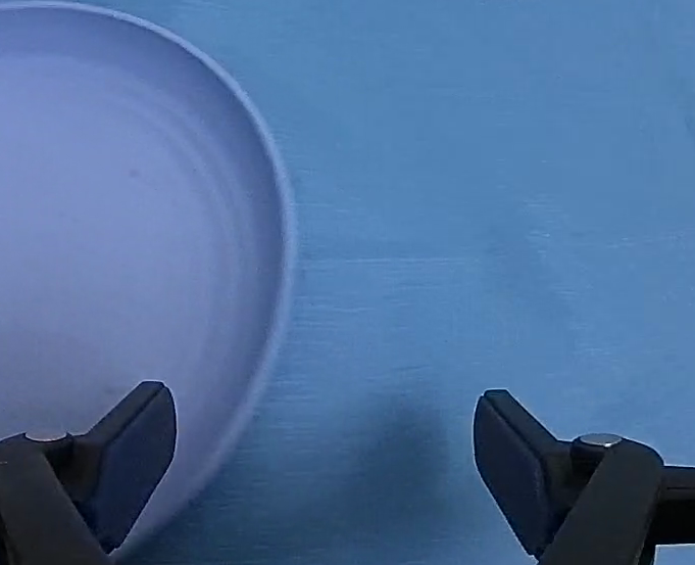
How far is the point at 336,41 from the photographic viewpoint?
0.879 feet

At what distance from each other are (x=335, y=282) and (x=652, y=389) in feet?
0.304

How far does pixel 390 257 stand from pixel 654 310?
0.254 feet

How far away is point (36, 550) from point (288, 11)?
0.811 ft

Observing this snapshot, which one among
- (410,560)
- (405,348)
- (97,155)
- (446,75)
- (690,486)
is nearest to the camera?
(690,486)

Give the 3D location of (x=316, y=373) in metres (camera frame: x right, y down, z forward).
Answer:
(-0.008, 0.024, 0.201)

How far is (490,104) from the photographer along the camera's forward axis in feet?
0.810

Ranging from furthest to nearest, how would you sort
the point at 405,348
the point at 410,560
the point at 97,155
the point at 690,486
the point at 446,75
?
the point at 446,75
the point at 97,155
the point at 405,348
the point at 410,560
the point at 690,486

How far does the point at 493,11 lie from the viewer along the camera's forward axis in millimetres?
270

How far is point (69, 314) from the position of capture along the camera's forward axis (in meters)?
0.213

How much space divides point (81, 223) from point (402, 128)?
0.351 feet

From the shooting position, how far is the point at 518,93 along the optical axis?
0.249 m

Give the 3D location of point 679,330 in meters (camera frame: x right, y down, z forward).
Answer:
(0.093, 0.015, 0.200)

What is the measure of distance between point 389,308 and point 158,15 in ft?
0.528

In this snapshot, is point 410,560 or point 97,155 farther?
point 97,155

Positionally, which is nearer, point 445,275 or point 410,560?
point 410,560

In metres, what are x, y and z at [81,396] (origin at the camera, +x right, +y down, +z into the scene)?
(-0.073, 0.032, 0.200)

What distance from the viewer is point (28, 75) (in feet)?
0.772

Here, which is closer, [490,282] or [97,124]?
[490,282]

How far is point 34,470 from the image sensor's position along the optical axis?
0.277 ft

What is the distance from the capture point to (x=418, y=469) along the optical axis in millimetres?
185

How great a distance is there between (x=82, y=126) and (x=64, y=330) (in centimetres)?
6.9

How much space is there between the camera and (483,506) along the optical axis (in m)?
0.180
